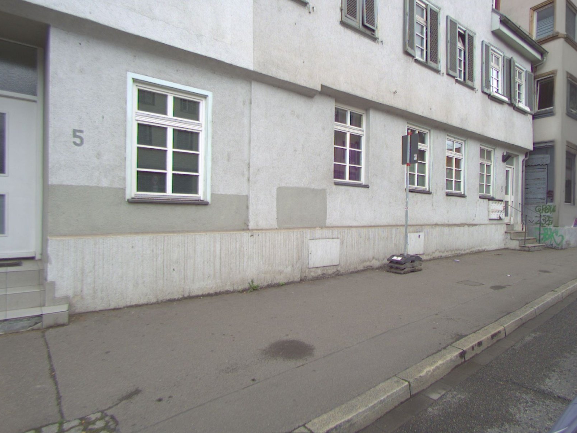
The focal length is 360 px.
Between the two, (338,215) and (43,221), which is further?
(338,215)

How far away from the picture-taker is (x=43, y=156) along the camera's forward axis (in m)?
4.78

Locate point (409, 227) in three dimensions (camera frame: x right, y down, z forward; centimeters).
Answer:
(297, 26, 868)

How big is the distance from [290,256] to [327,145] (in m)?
2.31

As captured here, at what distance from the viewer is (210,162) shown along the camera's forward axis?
224 inches

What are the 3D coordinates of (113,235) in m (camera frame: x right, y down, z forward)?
(-2.24, 0.24, 4.73)

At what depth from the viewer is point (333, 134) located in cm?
771

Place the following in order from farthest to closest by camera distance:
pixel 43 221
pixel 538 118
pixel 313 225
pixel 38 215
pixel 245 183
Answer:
pixel 538 118 → pixel 313 225 → pixel 245 183 → pixel 38 215 → pixel 43 221

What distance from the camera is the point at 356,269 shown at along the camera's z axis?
7511mm

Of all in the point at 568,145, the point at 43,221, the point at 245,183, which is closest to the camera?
the point at 43,221

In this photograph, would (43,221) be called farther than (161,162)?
No

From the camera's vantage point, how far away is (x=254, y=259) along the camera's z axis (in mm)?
5990

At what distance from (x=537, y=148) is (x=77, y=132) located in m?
15.4

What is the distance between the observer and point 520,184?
42.9 ft

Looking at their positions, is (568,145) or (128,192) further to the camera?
(568,145)

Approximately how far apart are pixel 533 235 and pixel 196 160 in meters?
13.9

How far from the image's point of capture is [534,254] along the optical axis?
10542 mm

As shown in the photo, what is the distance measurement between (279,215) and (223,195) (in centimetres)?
113

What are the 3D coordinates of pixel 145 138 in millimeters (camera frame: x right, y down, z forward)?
(-2026, -1076, 5186)

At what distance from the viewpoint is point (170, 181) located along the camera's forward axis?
17.7ft

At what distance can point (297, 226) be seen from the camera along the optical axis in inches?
261

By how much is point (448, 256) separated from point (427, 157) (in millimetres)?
2719

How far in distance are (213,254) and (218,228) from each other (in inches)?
17.5
